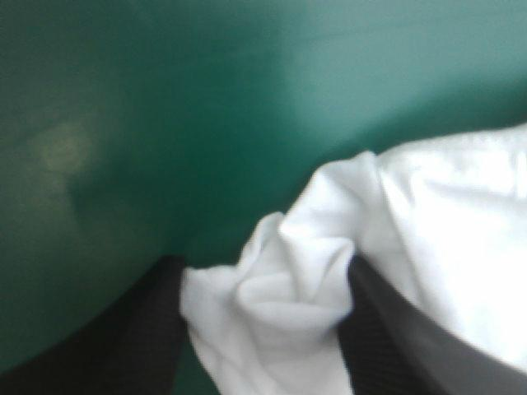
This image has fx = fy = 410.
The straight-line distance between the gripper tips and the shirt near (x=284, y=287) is 7 millimeters.
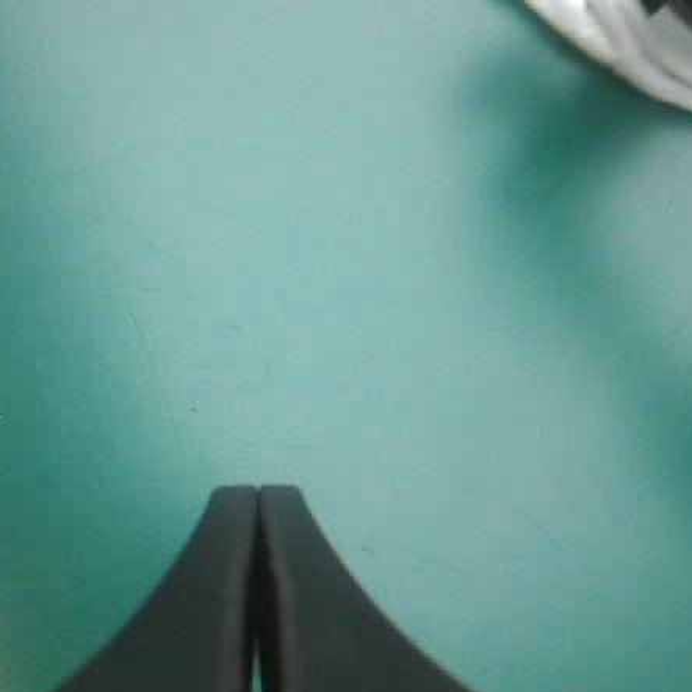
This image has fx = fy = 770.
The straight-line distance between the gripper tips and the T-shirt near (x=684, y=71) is 403 millimeters.
